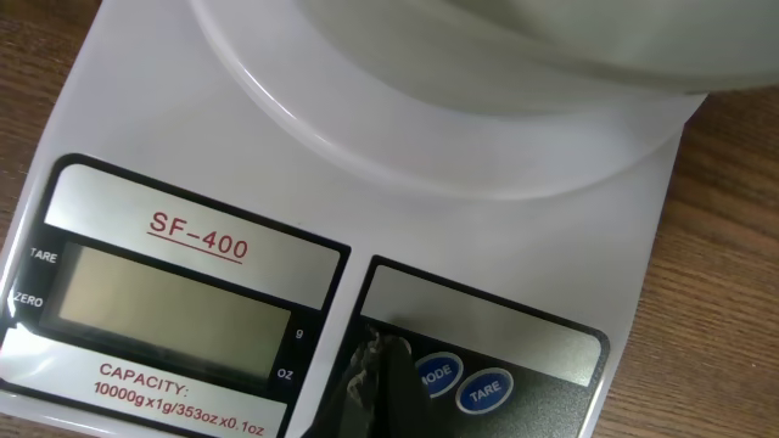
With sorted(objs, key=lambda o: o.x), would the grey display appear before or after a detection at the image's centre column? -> before
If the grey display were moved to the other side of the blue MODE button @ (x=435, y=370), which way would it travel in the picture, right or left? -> right
